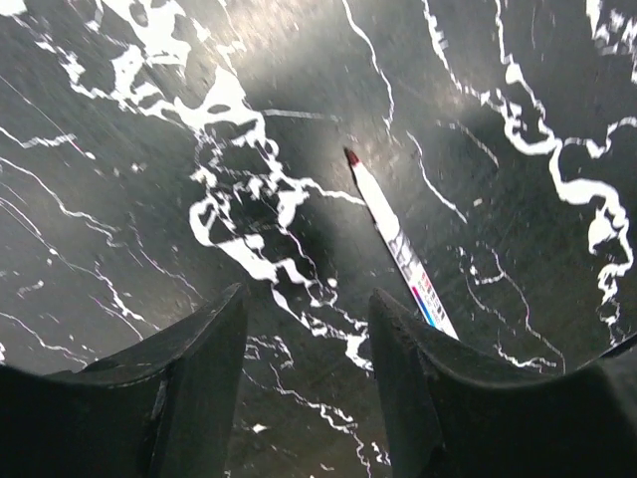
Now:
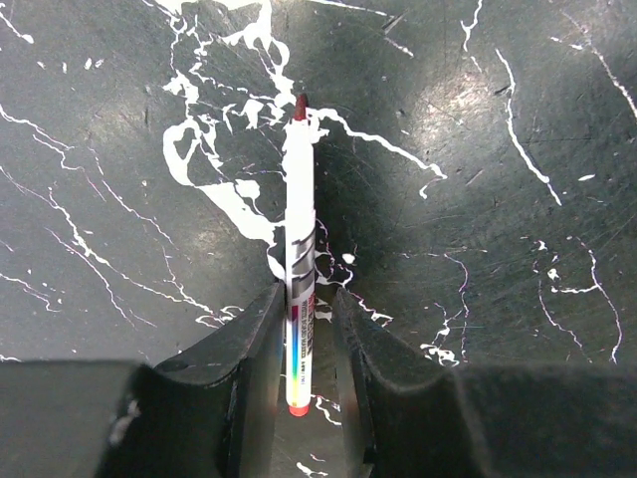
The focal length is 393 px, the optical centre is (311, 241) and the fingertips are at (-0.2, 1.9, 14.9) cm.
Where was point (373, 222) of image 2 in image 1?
[346, 252]
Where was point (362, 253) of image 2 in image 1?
[342, 276]
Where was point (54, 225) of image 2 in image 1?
[97, 293]
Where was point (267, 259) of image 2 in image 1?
[272, 293]
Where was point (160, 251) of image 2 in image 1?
[187, 301]
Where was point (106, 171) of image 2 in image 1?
[144, 244]
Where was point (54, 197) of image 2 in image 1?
[100, 270]
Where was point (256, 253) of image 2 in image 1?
[263, 290]
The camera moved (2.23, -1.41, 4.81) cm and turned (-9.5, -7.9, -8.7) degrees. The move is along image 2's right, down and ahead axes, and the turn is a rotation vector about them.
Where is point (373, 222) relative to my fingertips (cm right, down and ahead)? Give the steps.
Match in image 1: (346, 252)
Lens distortion: small
Corrected for the turn = (346, 252) rotated by (9.5, 7.9, 8.7) degrees = (405, 196)
Parallax in x = 405 - 373 = 32 px
Pixels from centre = 405 - 311 = 94 px
Depth = (focal length * move right - pixels from centre * move ahead) / parallax = (393 * 2.23 - 94 * 4.81) / 32 = (876.39 - 452.14) / 32 = 424.25 / 32 = 13.3 cm
Right of the camera = (x - centre x) * depth / focal length = (373 - 311) * 13.3 / 393 = 2.1 cm
Down from the camera = (y - centre y) * depth / focal length = (222 - 241) * 13.3 / 393 = -0.6 cm
Offset = (right, down, depth) - fingertips = (2.1, -0.6, 13.3) - (-0.2, 1.9, 14.9) = (2.3, -2.5, -1.6) cm
Would the fingertips close on that exact spot? no
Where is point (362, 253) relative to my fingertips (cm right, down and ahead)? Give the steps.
Match in image 1: (342, 276)
Lens distortion: small
Corrected for the turn = (342, 276) rotated by (9.5, 7.9, 8.7) degrees = (396, 219)
Parallax in x = 396 - 362 = 34 px
Pixels from centre = 396 - 311 = 85 px
Depth = (focal length * move right - pixels from centre * move ahead) / parallax = (393 * 2.23 - 85 * 4.81) / 34 = (876.39 - 408.85) / 34 = 467.54 / 34 = 13.8 cm
Right of the camera = (x - centre x) * depth / focal length = (362 - 311) * 13.8 / 393 = 1.8 cm
Down from the camera = (y - centre y) * depth / focal length = (253 - 241) * 13.8 / 393 = 0.4 cm
Offset = (right, down, depth) - fingertips = (1.8, 0.4, 13.8) - (-0.2, 1.9, 14.9) = (2.0, -1.5, -1.1) cm
Would the fingertips close on that exact spot? no
